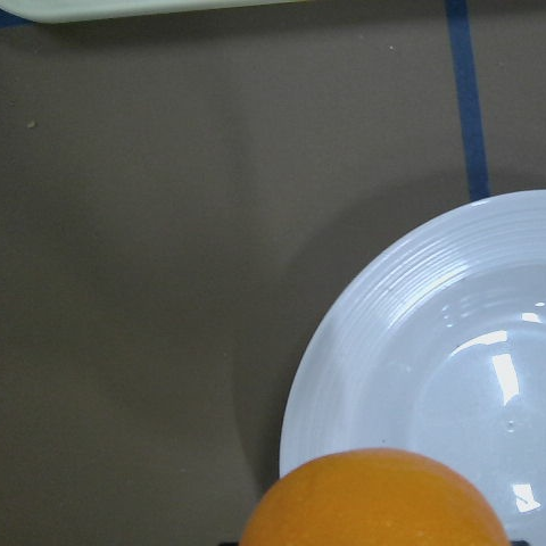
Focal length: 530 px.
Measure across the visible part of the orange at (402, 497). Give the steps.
True span ~ 6.8 cm
Edge pixels: (264, 497), (482, 497)
Span in the image = 482 - 264 = 218 px
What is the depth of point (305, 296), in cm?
24.4
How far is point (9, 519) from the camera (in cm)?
24.0
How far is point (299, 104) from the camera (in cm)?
23.7
